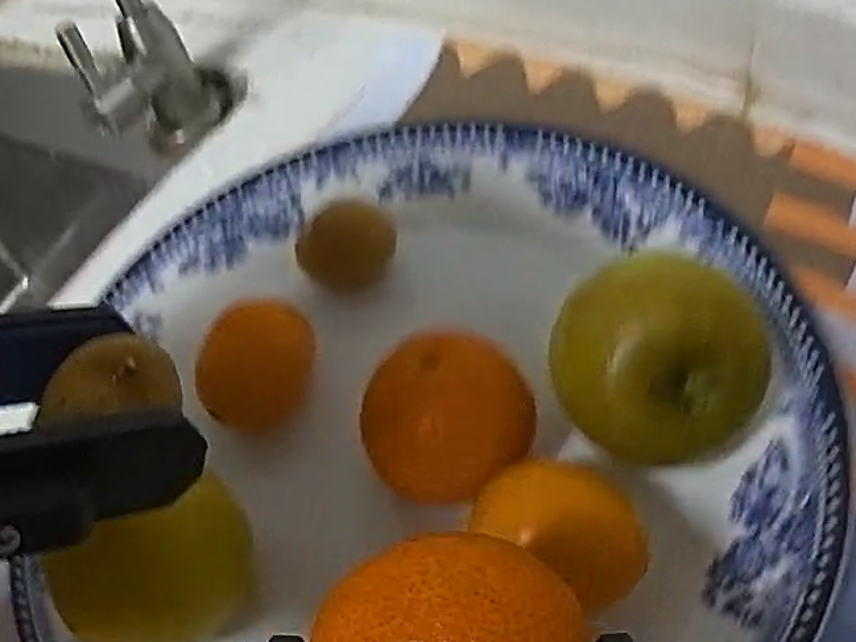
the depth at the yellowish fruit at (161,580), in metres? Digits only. 0.160
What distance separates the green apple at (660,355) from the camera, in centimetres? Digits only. 16.0
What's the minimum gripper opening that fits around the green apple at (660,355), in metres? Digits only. 0.047
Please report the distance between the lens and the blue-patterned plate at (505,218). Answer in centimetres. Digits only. 23.2
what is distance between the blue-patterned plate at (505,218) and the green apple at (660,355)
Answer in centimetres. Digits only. 9.0
